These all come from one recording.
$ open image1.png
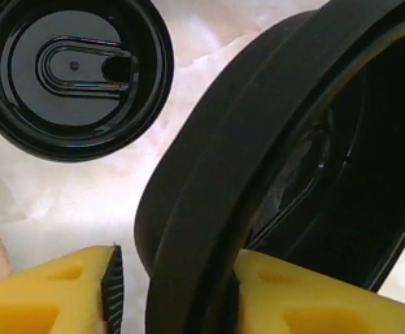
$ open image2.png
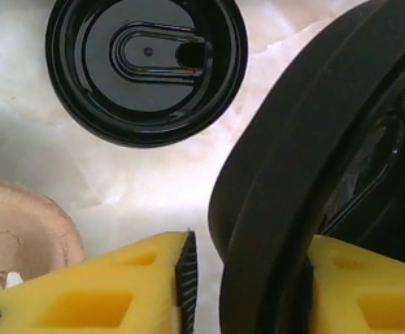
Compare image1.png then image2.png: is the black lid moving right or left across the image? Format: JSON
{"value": "right"}

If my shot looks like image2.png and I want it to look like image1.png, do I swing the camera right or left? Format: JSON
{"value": "right"}

